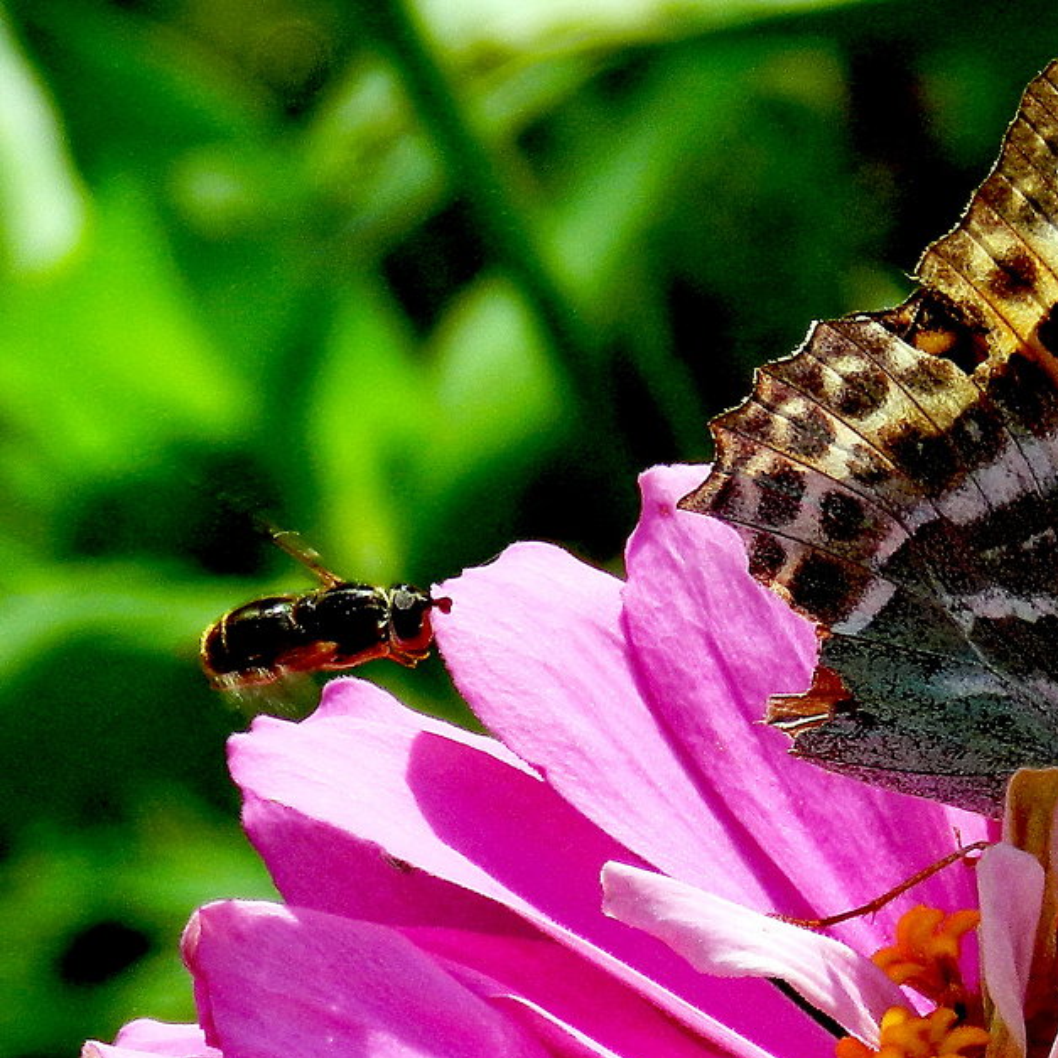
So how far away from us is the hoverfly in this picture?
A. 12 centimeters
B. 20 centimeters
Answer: B
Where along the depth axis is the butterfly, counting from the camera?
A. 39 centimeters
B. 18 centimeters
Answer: B
